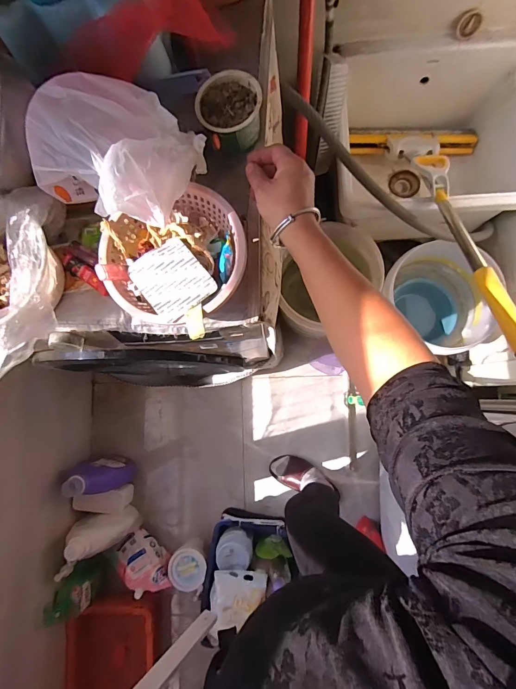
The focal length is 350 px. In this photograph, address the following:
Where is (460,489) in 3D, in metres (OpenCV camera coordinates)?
(0.116, 0.083, 0.200)

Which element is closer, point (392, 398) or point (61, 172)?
point (392, 398)

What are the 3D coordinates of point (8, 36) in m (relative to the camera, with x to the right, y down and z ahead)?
(-0.301, -0.371, 0.421)

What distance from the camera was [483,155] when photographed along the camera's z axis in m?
1.021

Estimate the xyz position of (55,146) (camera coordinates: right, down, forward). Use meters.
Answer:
(-0.213, -0.208, 0.368)

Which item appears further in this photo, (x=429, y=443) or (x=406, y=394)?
(x=406, y=394)

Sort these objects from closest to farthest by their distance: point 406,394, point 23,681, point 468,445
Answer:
point 468,445 < point 406,394 < point 23,681

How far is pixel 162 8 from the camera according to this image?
40.1 cm

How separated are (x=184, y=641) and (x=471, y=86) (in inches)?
56.15

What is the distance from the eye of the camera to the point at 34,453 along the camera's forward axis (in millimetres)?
1048

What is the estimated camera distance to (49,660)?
1017mm

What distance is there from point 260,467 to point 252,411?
197 millimetres

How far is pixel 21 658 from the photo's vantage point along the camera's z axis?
3.054 feet

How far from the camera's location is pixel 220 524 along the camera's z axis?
1.133 meters

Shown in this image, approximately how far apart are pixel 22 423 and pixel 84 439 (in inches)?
11.91

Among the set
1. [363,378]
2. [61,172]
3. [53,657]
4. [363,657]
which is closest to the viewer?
[363,657]

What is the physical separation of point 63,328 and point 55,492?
90.4 cm

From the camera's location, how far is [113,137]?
1.179 feet

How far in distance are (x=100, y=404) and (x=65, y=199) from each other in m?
1.070

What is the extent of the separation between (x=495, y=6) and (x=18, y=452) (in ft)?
5.310

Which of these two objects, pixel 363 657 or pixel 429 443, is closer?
pixel 363 657

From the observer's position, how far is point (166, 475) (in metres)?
1.307

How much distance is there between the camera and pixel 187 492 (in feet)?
4.201
